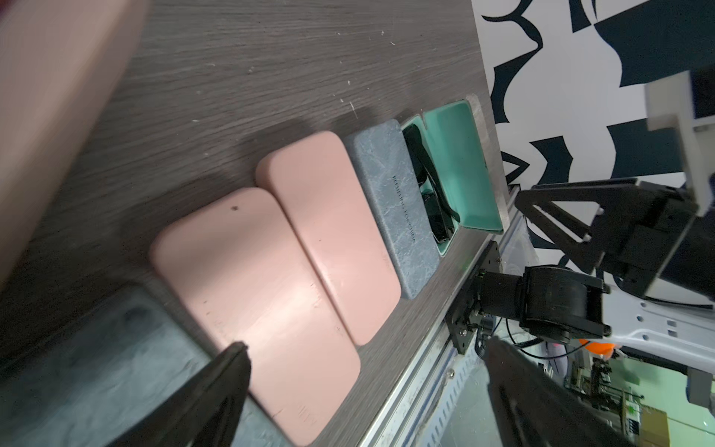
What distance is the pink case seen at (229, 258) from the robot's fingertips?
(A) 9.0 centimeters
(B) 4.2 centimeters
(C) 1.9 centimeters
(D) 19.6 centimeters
(A)

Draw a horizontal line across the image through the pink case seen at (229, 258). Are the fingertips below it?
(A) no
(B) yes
(B)

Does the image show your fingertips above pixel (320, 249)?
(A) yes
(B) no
(B)

